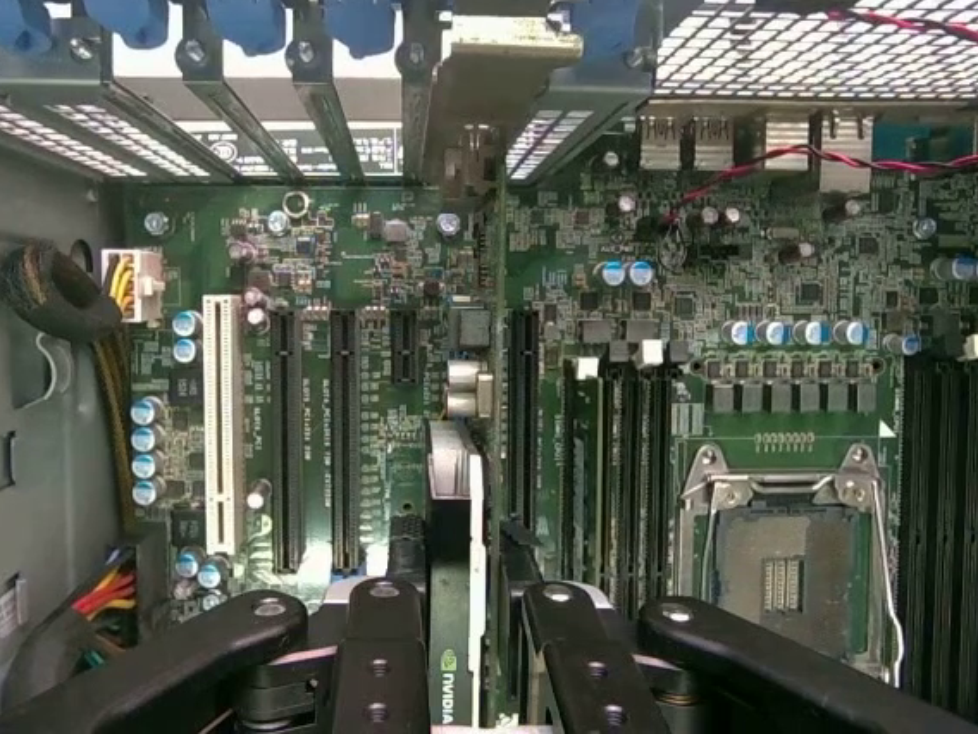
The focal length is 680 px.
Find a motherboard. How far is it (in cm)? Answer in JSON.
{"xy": [667, 379], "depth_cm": 22.9}
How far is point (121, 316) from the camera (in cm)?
20.1
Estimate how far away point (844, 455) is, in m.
0.243
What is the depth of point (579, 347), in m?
0.238
